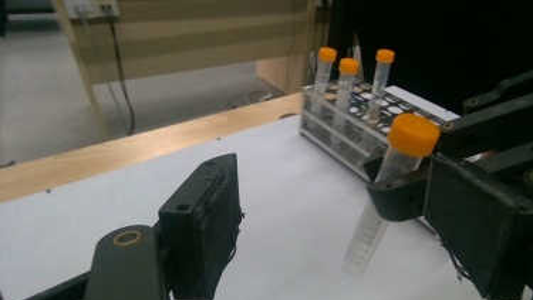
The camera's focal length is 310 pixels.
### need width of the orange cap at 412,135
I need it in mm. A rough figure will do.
20mm

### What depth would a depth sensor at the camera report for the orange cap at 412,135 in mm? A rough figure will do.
132mm

